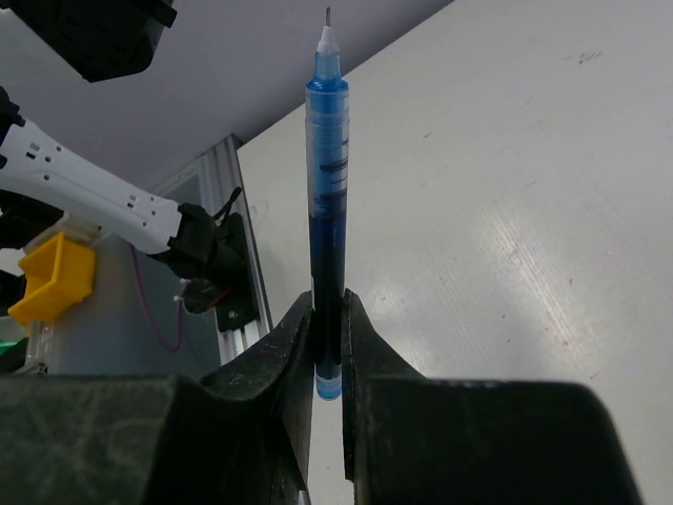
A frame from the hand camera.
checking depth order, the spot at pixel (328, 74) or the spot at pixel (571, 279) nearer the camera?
the spot at pixel (328, 74)
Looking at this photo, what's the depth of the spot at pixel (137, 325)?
about 71.9 centimetres
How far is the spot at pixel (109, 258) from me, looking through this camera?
about 84.2 centimetres
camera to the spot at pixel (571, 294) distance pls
about 41.9 centimetres
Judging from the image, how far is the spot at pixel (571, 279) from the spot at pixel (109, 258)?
about 82.9 centimetres
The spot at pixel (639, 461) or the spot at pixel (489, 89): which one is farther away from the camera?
the spot at pixel (489, 89)
